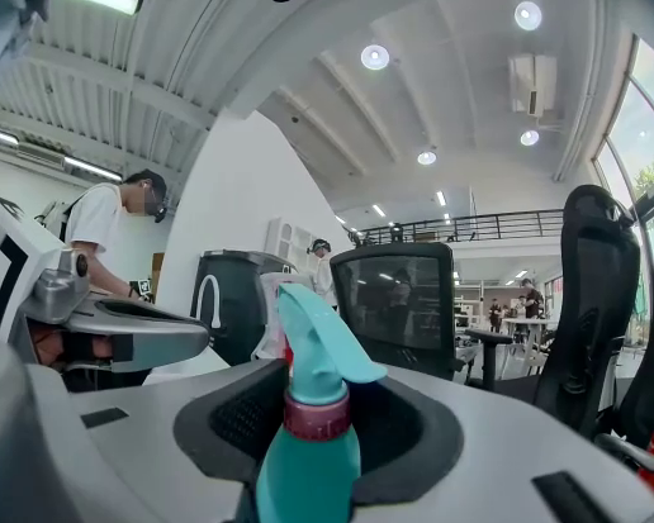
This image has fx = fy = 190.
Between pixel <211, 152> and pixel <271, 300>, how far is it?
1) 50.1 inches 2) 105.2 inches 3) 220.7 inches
1) 50.1 inches
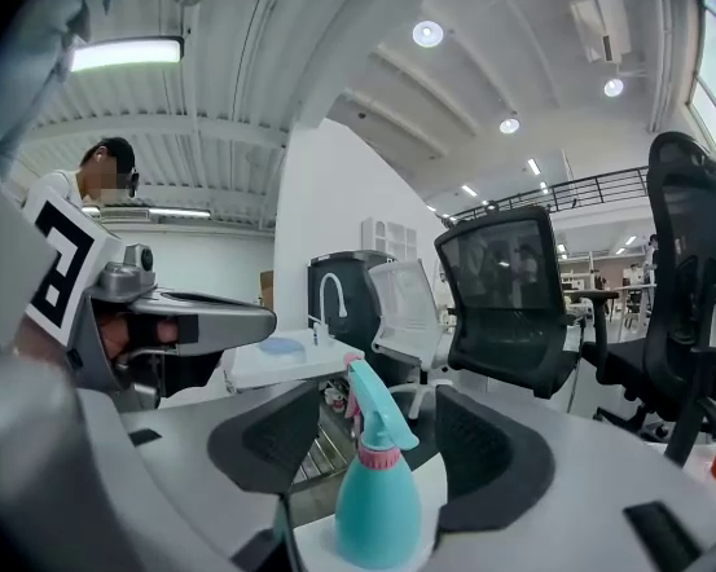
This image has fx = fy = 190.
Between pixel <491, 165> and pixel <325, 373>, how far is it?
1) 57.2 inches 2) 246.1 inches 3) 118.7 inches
2) 246.1 inches
